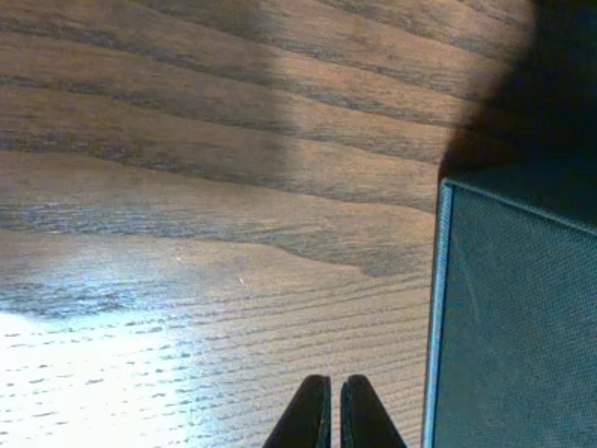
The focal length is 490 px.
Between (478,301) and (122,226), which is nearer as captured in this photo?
(122,226)

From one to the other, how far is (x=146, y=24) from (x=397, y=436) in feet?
0.294

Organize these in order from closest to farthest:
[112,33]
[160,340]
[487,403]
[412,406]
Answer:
1. [112,33]
2. [160,340]
3. [487,403]
4. [412,406]

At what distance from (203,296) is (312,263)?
31 millimetres

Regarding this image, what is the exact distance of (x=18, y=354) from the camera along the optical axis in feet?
0.368

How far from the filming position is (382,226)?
144 mm

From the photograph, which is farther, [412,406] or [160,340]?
[412,406]

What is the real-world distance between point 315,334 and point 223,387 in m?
0.030

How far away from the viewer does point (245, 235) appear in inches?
4.97

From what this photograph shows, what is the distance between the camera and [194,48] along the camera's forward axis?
4.18 inches

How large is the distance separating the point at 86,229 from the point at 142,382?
0.144 feet

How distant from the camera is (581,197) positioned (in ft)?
0.401

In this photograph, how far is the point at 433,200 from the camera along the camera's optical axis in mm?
150

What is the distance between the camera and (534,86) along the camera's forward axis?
15.2 cm

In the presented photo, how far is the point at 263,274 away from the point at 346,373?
0.165 feet

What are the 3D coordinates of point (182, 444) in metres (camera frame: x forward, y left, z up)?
(0.140, 0.032, -0.062)

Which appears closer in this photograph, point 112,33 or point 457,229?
point 112,33

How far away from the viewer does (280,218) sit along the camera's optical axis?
0.129 meters

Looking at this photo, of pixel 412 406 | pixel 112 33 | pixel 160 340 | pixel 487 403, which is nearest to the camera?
pixel 112 33

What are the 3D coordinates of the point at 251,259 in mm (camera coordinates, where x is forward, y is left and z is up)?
(129, 12, -9)

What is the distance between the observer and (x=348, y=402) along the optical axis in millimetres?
79

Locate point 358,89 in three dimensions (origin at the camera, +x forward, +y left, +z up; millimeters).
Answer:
(126, -16, 35)
